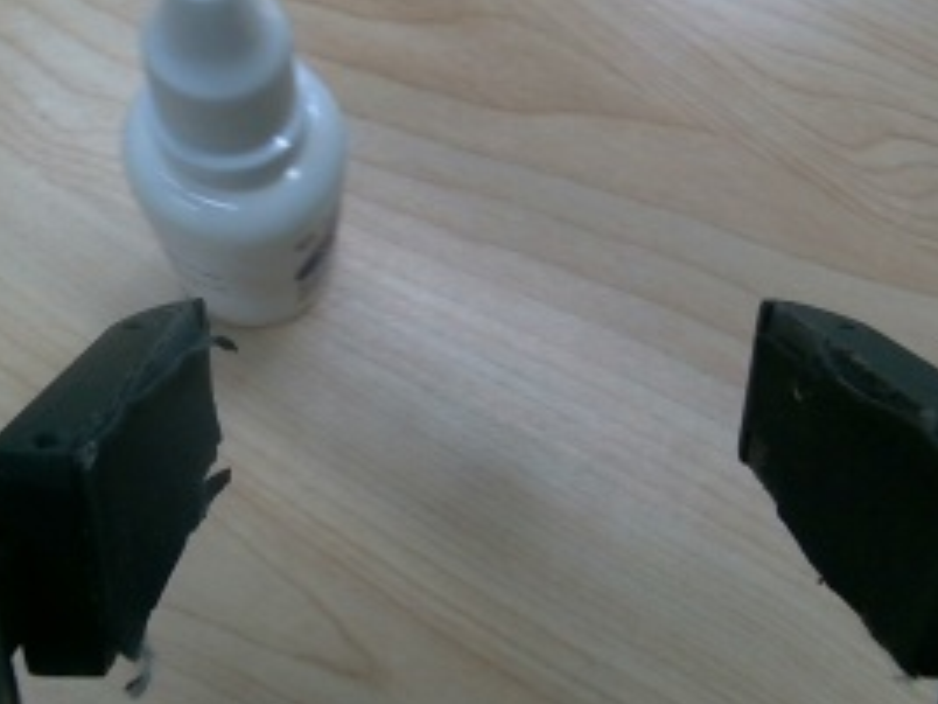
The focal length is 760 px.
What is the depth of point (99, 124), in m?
0.152
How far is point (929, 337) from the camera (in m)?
0.166
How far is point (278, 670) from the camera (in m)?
0.130
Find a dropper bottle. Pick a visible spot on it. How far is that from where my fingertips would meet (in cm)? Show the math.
Where the fingertips would meet: at (478, 348), depth ~ 11.2 cm
Dropper bottle: at (236, 148), depth ~ 8.8 cm
Forward = object depth - fingertip depth = 8.8 - 11.2 = -2.4 cm
Right of the fingertips ~ -3.0 cm
Down from the fingertips ~ -2.5 cm
Straight-line distance = sqrt(forward**2 + right**2 + down**2) = sqrt((-2.4)**2 + (-3.0)**2 + (-2.5)**2) = 4.6 cm
